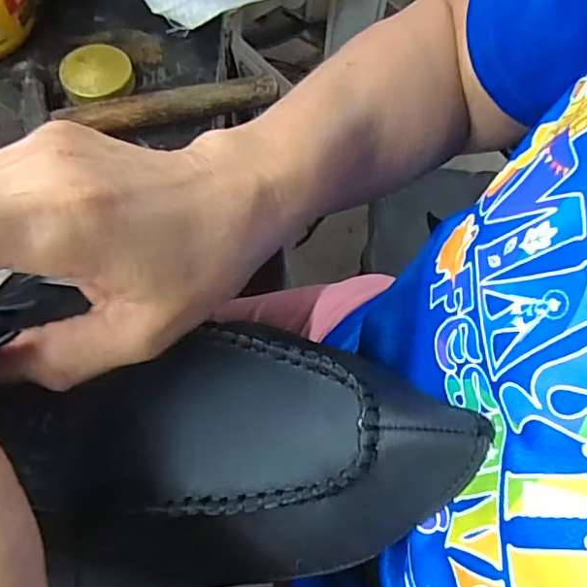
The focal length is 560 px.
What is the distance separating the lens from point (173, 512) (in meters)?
0.205

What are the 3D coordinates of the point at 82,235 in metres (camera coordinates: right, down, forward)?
(-0.063, -0.016, 0.168)

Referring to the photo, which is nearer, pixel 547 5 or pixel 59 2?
pixel 547 5

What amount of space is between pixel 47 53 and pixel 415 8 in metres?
0.304

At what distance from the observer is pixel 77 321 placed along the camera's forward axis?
193mm

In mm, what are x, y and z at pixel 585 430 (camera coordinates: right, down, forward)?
(95, 45, 180)

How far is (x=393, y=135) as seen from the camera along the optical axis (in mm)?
289

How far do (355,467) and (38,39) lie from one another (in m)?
0.437

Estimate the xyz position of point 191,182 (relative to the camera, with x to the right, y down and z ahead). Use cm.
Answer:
(-3.6, -3.8, 20.4)

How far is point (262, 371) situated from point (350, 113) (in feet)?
0.426

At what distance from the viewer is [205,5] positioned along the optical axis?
0.453 m

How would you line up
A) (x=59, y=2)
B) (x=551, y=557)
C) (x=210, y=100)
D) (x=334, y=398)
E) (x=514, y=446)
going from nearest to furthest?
(x=551, y=557) → (x=514, y=446) → (x=334, y=398) → (x=210, y=100) → (x=59, y=2)

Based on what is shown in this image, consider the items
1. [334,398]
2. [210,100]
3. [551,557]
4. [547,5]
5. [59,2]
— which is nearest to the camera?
[551,557]

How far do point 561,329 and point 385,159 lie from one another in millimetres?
134

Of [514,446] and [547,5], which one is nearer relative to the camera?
[514,446]

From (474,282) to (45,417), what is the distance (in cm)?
17.2

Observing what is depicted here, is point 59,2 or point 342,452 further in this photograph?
point 59,2

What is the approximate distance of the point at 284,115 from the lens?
25.8cm

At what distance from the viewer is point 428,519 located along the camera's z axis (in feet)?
0.728

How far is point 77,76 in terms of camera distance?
43.7cm

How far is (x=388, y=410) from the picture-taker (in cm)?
21.4

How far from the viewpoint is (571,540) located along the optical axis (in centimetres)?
16.7

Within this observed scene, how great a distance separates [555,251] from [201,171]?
0.129m
